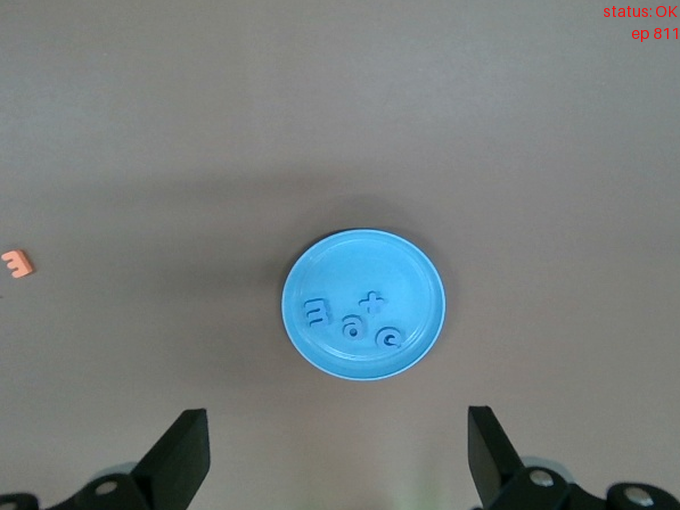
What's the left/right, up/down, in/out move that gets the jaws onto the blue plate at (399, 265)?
2.1 inches to the right, 0.1 inches up, 14.8 inches forward
